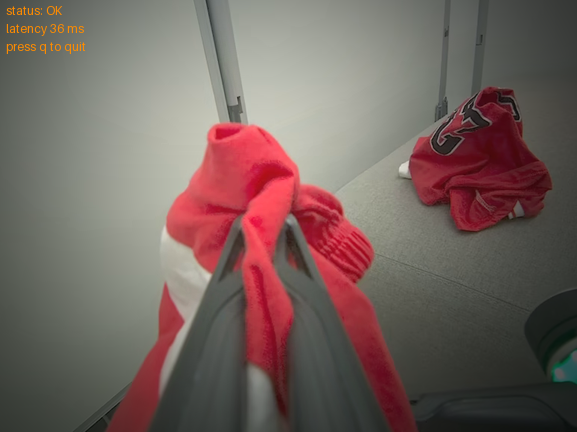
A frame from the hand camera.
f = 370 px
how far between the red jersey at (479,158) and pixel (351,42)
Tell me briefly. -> Around 61.8 centimeters.
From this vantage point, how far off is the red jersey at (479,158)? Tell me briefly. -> Close to 48.6 centimeters.
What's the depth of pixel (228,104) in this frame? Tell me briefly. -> I'd estimate 70.7 centimeters.
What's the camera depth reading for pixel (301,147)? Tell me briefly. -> 90.6 centimeters, roughly.
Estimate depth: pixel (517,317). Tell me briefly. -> Approximately 38.9 centimeters.
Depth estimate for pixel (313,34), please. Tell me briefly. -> The camera is 83.5 centimeters from pixel (313,34).
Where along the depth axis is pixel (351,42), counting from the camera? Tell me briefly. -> Looks like 96.0 centimeters.
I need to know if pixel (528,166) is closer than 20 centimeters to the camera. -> nope
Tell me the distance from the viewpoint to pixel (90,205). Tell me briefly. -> 53.9 centimeters, roughly.
